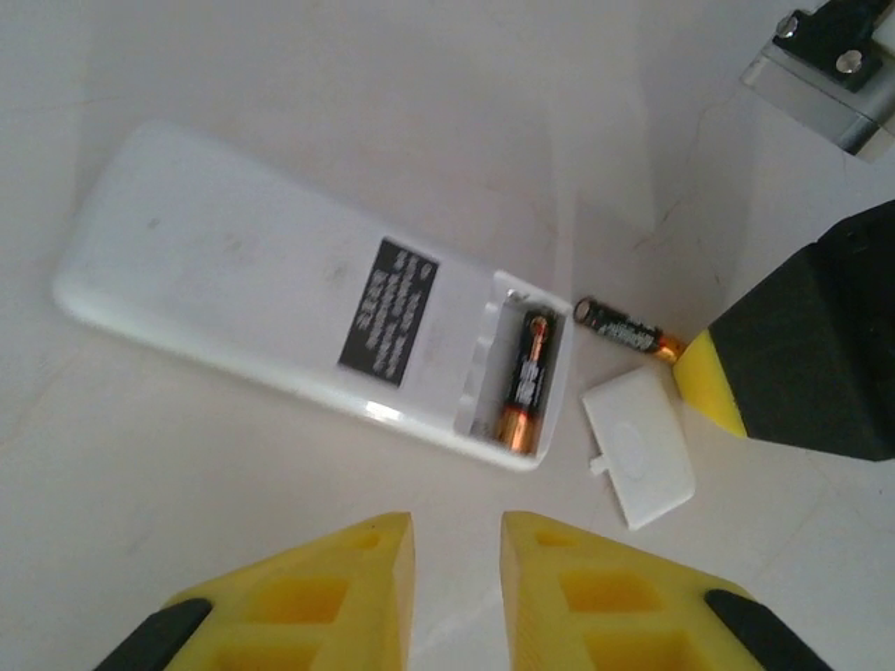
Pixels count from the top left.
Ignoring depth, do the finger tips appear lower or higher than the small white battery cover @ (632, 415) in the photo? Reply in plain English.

The finger tips are lower in the photo.

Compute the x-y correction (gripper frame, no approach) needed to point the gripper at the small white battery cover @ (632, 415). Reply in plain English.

The gripper should go 6.0 cm right and 3.3 cm down.

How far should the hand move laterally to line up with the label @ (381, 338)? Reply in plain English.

Close to 1.9 cm left.

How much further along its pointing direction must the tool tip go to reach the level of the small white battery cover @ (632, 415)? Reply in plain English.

Around 8.6 cm forward.

